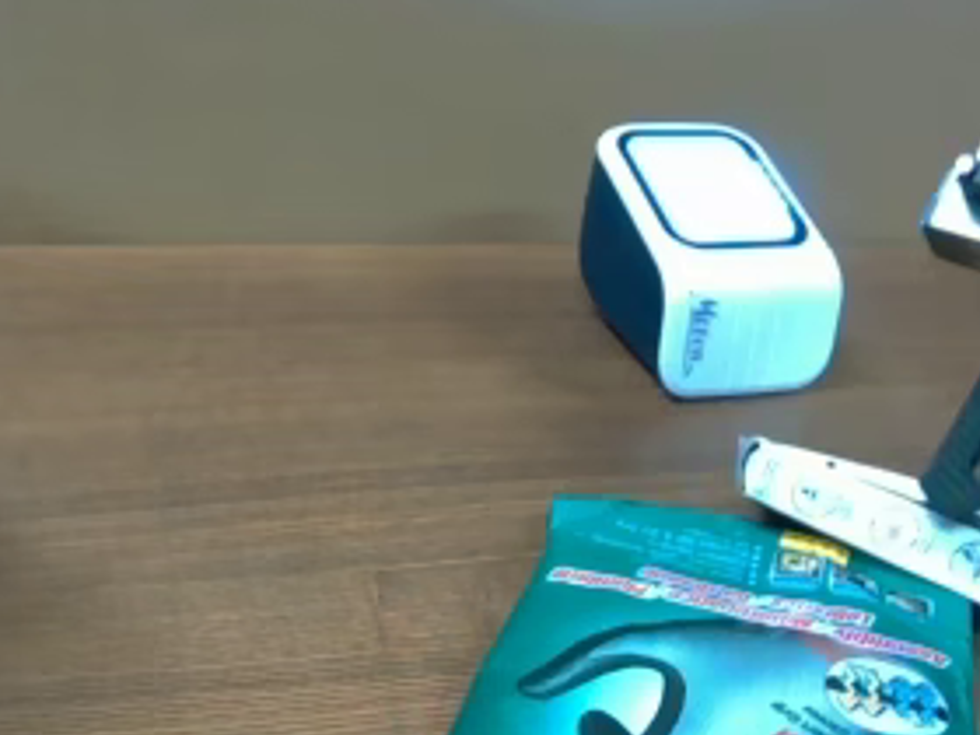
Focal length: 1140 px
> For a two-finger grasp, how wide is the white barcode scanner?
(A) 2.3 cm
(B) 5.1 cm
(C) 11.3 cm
(C) 11.3 cm
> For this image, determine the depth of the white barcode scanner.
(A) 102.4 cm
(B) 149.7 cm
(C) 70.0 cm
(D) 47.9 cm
(D) 47.9 cm
